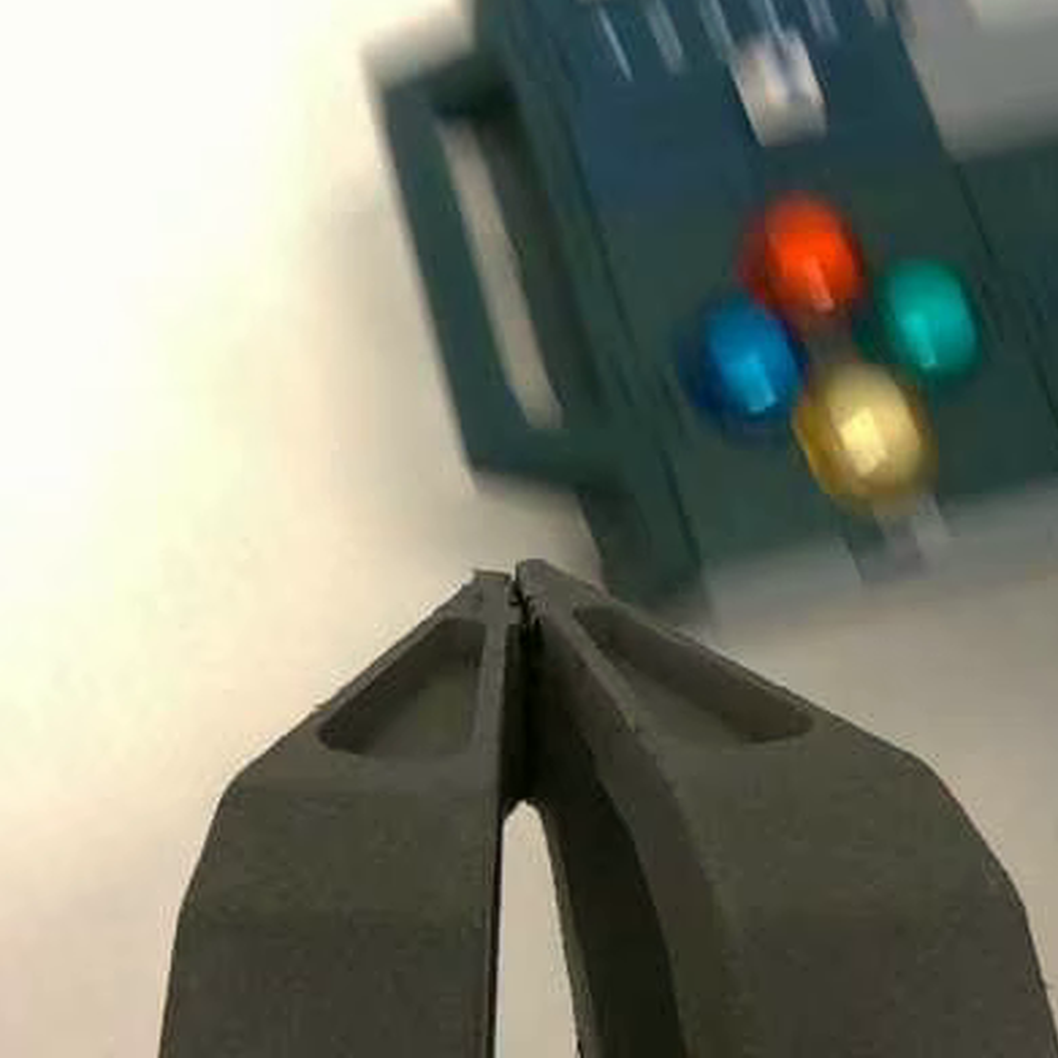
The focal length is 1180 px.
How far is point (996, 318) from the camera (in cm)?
30.3
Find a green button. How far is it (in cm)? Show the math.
Position in the image: (923, 297)
Edges: (913, 260), (943, 379)
Span in pixels = sqrt((943 - 913)^2 + (379 - 260)^2) = 123 px
True span ≈ 3.3 cm
Depth = focal length * true span / span in pixels = 1180 * 3.3 / 123 = 31.7 cm
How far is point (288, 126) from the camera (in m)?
0.417
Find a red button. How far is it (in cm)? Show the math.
Position in the image: (801, 269)
Edges: (755, 228), (858, 297)
Span in pixels = sqrt((858 - 755)^2 + (297 - 228)^2) = 124 px
True span ≈ 3.2 cm
Depth = focal length * true span / span in pixels = 1180 * 3.2 / 124 = 30.5 cm
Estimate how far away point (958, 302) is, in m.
0.298
